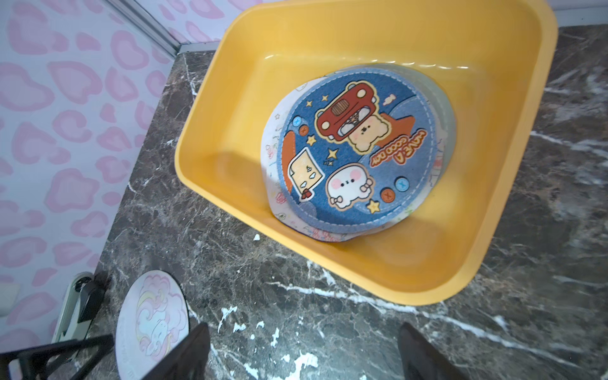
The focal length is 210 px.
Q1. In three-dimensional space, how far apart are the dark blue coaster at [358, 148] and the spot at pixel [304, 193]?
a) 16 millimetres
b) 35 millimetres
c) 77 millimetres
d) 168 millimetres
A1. c

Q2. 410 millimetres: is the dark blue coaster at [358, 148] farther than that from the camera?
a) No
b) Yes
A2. a

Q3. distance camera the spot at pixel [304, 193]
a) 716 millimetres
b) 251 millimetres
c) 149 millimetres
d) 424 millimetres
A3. b

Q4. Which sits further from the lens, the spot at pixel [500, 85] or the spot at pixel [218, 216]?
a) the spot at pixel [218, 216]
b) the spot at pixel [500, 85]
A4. a

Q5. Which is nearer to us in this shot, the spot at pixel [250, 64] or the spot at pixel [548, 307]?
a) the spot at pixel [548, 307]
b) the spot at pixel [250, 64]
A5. a

